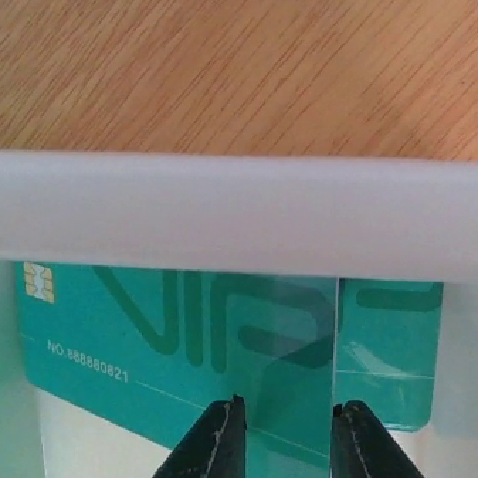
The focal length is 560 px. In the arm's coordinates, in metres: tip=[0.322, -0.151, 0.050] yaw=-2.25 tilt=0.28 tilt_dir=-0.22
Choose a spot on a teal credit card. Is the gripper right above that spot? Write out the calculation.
Teal credit card: at (138, 346)
Where the gripper would land: (291, 414)
Gap right in the picture ≈ -0.035 m
Gap up in the picture ≈ 0.004 m
Picture right, in the arm's axes = (cos(yaw), sin(yaw)) = (cos(-2.25), sin(-2.25)) = (-0.628, -0.778)
Picture up, in the arm's axes = (-sin(yaw), cos(yaw)) = (0.778, -0.628)
Move = gap right × picture right + gap up × picture up = -0.035 × (-0.628, -0.778) + 0.004 × (0.778, -0.628) = (0.025, 0.025) m
Goal = tip + move = (0.322, -0.151) + (0.025, 0.025) = (0.347, -0.126) m
Distance to move = √(0.025² + 0.025²) = 0.035 m
Lined up (within 0.02 m)? 0.035 ≥ 0.02, so no
